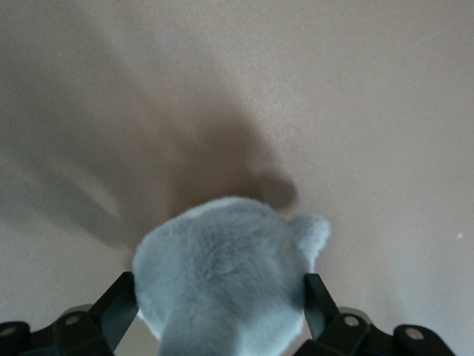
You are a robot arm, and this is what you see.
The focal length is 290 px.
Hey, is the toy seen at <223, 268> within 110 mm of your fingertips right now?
Yep

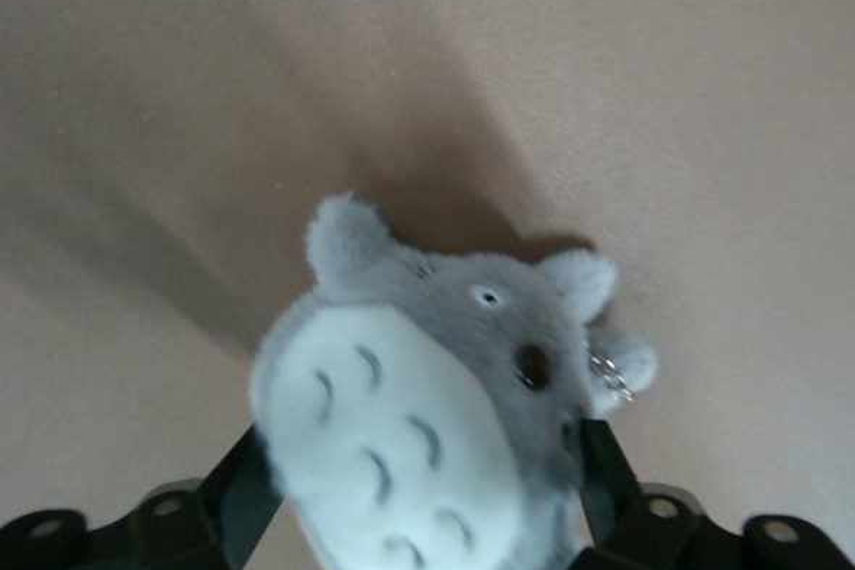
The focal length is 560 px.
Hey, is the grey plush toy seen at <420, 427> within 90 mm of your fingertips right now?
Yep

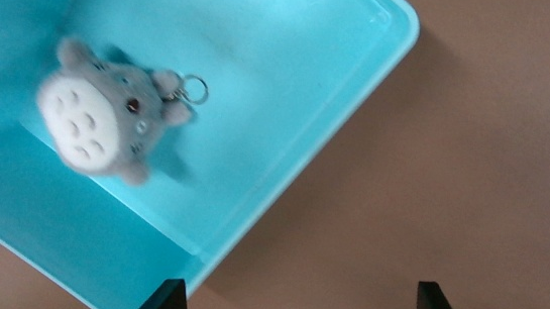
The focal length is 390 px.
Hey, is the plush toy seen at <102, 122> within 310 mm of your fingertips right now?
Yep

